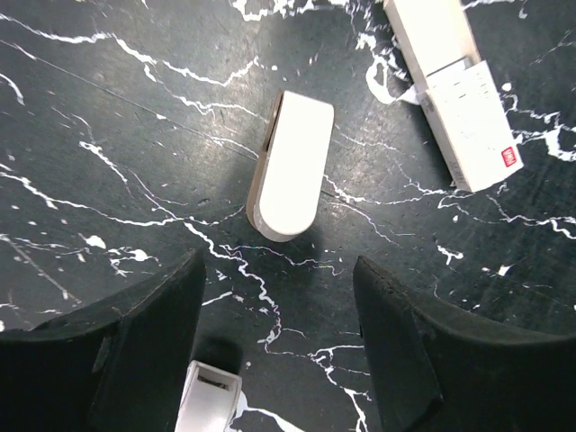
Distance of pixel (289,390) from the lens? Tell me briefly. Roughly 19.6 centimetres from the viewpoint.
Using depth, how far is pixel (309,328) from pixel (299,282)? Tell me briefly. approx 2.7 centimetres
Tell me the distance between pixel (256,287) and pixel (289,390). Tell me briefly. roughly 6.3 centimetres
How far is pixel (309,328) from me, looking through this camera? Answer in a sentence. Its depth is about 19.1 centimetres.
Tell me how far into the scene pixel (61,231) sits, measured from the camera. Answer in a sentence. Pixel (61,231) sits about 17.1 centimetres away.
